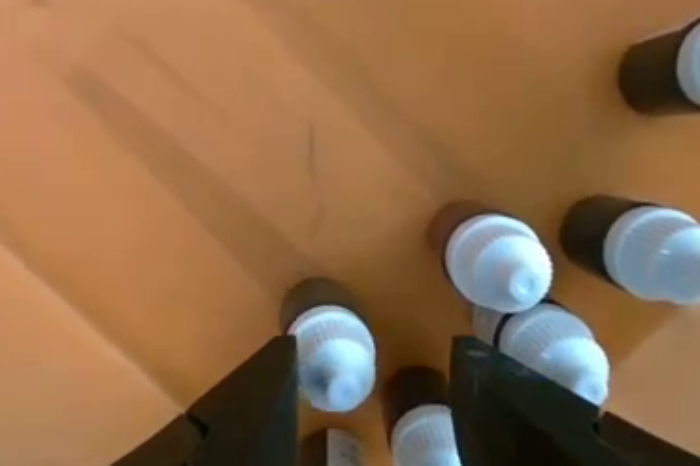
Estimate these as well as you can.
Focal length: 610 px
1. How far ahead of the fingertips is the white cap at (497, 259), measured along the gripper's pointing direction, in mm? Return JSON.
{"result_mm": 7}
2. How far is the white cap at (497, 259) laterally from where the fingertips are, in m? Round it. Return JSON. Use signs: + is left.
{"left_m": -0.02}
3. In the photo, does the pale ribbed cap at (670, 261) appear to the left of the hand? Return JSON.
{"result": false}
